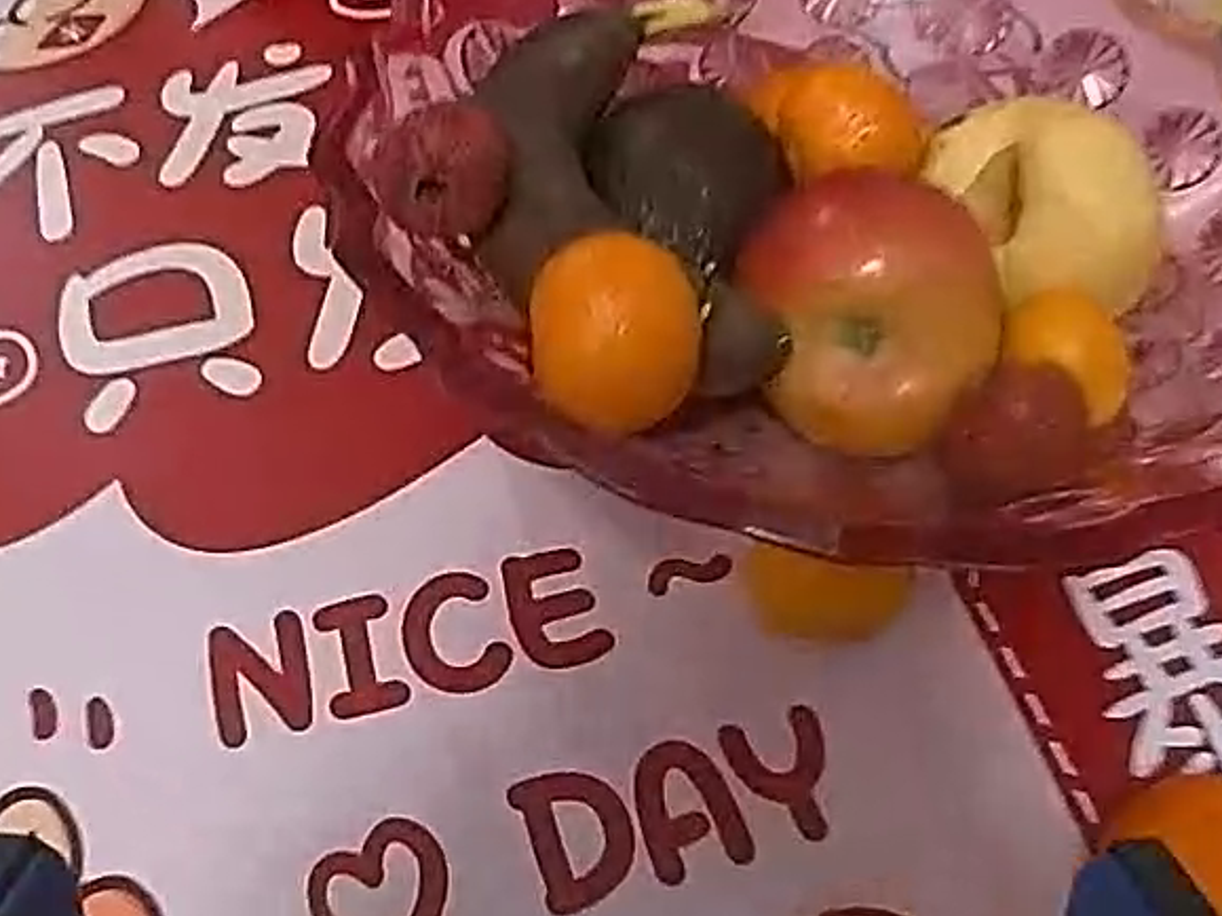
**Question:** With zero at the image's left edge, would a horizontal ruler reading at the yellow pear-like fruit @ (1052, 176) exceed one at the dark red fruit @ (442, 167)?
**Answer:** yes

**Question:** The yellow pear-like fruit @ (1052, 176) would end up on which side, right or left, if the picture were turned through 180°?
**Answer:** left

